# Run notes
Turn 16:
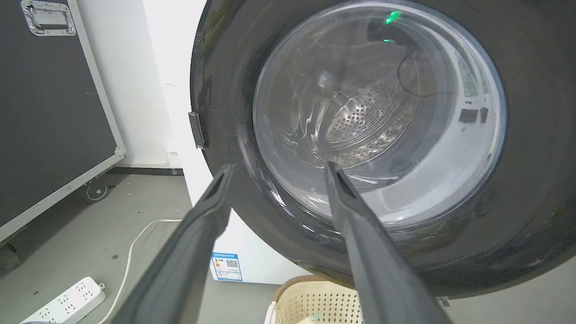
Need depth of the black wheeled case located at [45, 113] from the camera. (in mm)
698 mm.

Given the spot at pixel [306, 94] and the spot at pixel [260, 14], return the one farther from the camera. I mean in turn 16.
The spot at pixel [306, 94].

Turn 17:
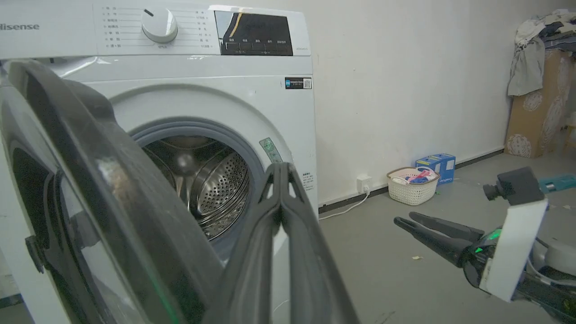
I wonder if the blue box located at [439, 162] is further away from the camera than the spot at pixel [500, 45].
No.

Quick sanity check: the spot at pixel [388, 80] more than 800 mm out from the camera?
Yes.

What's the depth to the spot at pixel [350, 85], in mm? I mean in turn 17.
1199 mm.

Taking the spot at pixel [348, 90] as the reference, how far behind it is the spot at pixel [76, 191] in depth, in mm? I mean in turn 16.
577 mm.

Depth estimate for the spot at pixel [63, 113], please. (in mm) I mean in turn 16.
759 mm.

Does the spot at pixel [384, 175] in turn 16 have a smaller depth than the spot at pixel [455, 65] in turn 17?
Yes.

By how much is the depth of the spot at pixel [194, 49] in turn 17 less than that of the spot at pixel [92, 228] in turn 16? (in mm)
441 mm.

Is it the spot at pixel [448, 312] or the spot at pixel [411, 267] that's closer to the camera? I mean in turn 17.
The spot at pixel [448, 312].

